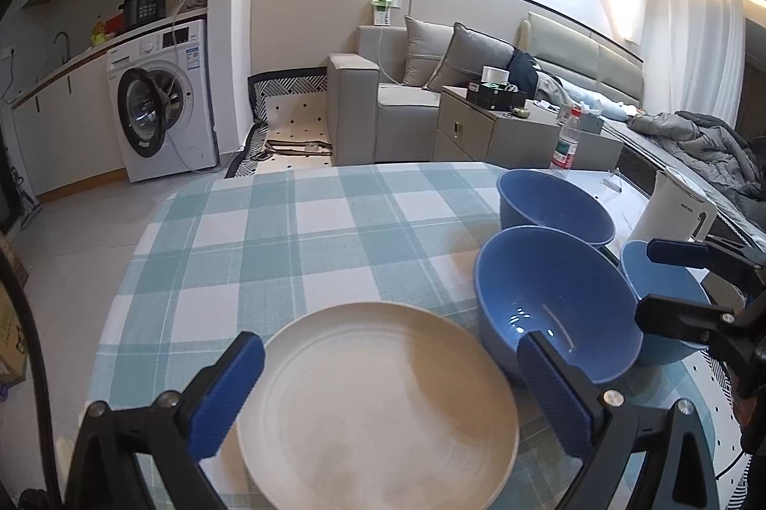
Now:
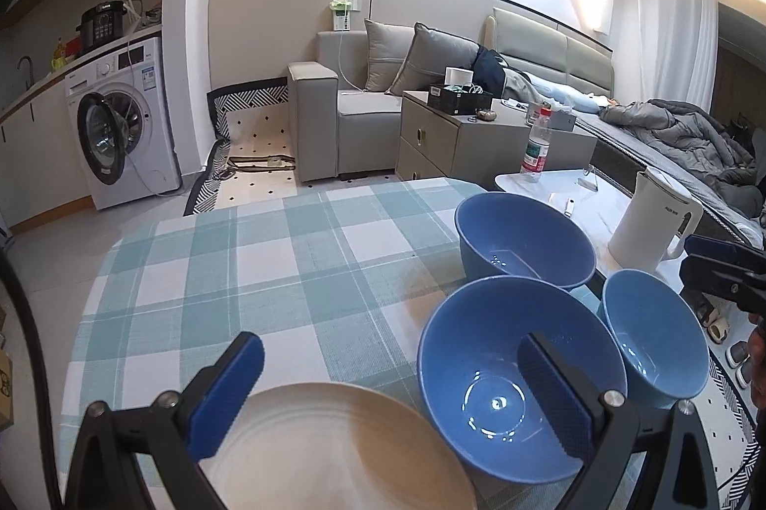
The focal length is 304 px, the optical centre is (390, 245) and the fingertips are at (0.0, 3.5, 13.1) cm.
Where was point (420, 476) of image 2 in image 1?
[468, 395]
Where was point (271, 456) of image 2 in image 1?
[327, 372]
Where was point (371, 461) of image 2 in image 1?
[424, 379]
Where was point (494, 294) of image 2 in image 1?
[532, 241]
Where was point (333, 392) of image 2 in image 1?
[391, 313]
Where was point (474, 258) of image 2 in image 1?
[513, 217]
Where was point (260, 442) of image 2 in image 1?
[318, 358]
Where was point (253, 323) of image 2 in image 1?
[313, 262]
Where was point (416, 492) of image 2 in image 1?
[465, 410]
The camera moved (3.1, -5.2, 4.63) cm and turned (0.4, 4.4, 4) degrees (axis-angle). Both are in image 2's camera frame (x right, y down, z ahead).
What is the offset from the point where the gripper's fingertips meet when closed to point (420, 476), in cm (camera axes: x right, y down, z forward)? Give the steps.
Same point in image 1: (468, 395)
Lens distortion: too large to triangulate
Estimated depth ≈ 17.7 cm
Right of the camera ≈ 2.2 cm
Down from the camera ≈ 17.2 cm
Offset = (right, down, depth) - fingertips = (2.2, 17.2, 17.7) - (0.0, 3.5, 13.1) = (2.2, 13.7, 4.6) cm
If I closed now, would that point be between the fingertips? no
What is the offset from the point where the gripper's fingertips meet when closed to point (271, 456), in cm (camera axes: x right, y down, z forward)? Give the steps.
Same point in image 1: (327, 372)
Lens distortion: too large to triangulate
Estimated depth ≈ 17.8 cm
Right of the camera ≈ -9.2 cm
Down from the camera ≈ 16.2 cm
Offset = (right, down, depth) - fingertips = (-9.2, 16.2, 17.8) - (0.0, 3.5, 13.1) = (-9.2, 12.7, 4.7) cm
If I closed now, would that point be between the fingertips? no
